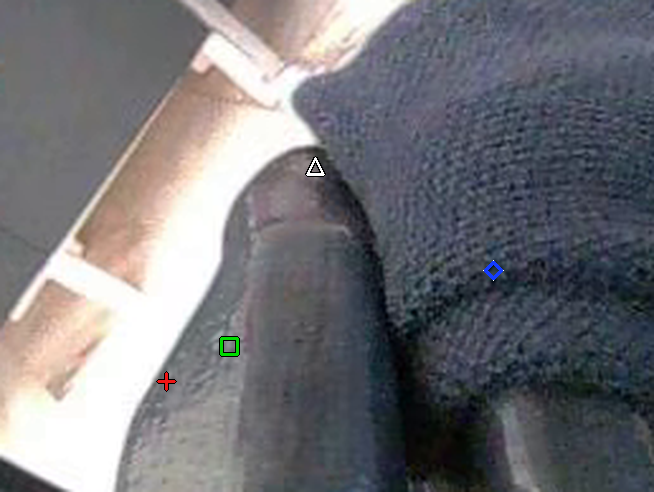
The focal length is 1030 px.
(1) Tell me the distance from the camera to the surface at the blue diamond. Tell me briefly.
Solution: Roughly 6cm.
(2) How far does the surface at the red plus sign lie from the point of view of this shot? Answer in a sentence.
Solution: It's roughly 7cm from the lens.
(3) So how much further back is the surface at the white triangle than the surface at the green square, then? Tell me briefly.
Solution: About 2cm.
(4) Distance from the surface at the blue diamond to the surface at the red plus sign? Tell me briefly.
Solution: Approximately 2cm.
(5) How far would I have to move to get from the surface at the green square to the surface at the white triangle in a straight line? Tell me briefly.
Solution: Around 3cm, point to point.
